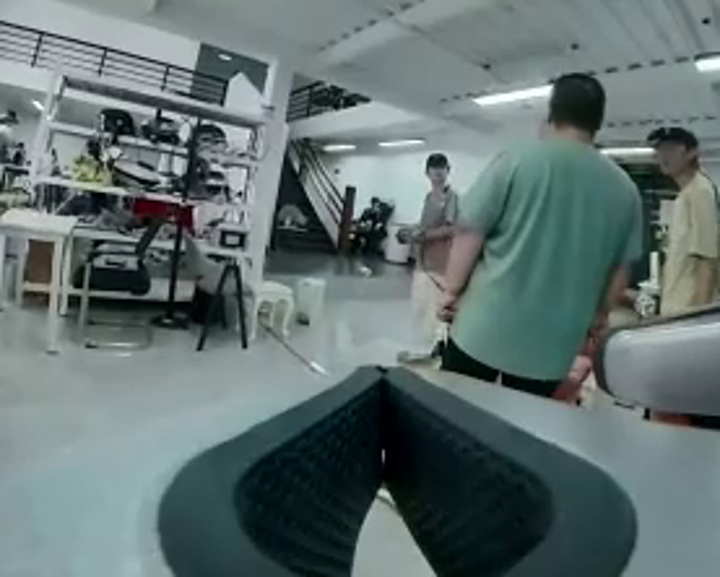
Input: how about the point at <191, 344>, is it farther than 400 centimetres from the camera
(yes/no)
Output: no
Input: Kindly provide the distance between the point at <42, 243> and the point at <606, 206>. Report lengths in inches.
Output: about 145.9 inches
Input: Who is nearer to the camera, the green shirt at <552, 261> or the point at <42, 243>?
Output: the green shirt at <552, 261>
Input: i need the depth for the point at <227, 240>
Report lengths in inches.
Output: about 142.0 inches
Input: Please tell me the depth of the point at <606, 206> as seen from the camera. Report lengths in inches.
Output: about 42.2 inches
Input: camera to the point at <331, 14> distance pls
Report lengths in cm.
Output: about 297.9 centimetres
